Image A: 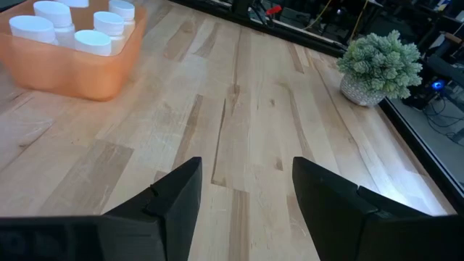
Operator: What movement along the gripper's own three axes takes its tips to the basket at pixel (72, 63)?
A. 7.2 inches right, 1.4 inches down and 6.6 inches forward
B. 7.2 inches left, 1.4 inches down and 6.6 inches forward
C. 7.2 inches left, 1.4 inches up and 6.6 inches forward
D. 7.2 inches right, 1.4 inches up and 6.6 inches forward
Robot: C. 7.2 inches left, 1.4 inches up and 6.6 inches forward
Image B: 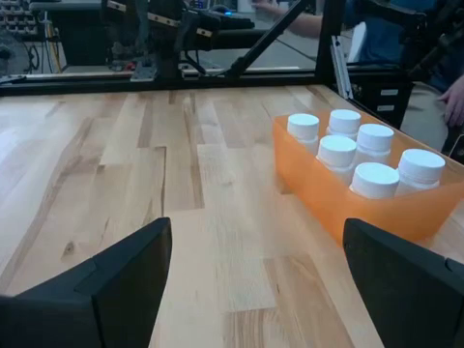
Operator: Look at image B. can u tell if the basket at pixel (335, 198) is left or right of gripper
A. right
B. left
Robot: A. right
